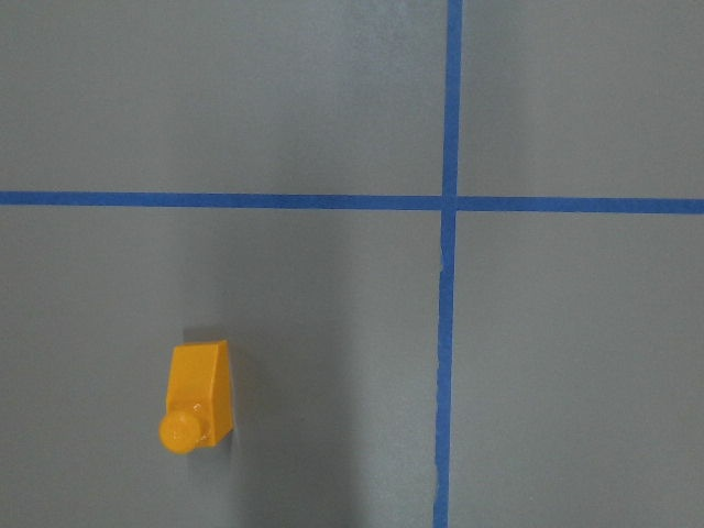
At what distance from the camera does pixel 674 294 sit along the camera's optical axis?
1.118 feet

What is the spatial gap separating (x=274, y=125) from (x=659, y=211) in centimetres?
26.8

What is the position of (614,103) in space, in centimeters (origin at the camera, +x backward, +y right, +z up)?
(-34.1, 17.5, 10.6)

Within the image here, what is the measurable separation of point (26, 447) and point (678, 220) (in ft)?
1.600

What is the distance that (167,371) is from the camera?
0.365 m

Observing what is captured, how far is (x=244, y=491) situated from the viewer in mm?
363

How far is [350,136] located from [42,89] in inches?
8.96

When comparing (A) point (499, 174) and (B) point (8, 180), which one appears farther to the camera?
(B) point (8, 180)

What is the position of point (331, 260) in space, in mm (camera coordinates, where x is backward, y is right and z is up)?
(-356, -15, 2)

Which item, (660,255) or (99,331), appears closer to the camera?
(660,255)

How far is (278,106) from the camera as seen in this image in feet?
1.171

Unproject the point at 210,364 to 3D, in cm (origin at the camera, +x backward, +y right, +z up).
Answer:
(-33.7, -9.5, -6.8)

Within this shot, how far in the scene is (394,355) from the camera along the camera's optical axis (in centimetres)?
35.4

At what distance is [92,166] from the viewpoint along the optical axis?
367 millimetres

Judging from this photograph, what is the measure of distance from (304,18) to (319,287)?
0.619ft

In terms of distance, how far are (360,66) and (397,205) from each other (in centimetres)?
10.0

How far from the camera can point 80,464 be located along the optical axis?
371 mm

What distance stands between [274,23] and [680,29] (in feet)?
0.901

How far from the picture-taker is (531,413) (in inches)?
13.70

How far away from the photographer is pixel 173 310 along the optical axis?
0.364 meters

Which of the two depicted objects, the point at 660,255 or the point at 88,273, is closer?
the point at 660,255
